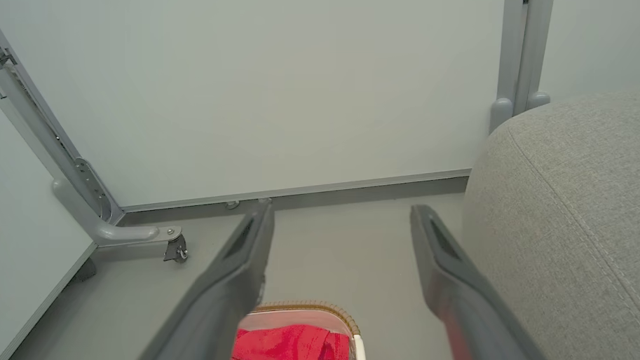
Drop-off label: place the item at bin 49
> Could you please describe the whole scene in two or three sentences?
Two dark gripper fingers reach over a grey floor, with a basket-like container holding red fabric below them. Large white panels with grey metal frames stand behind and to the left, one of them with a caster wheel. On the right is a rounded piece of furniture covered in light grey fabric.
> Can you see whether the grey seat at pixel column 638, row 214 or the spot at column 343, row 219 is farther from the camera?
the spot at column 343, row 219
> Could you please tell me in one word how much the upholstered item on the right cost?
Unknown
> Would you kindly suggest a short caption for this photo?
Gripper above a container near white panels
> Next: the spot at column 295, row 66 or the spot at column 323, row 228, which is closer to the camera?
the spot at column 295, row 66
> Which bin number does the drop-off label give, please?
Bin 49
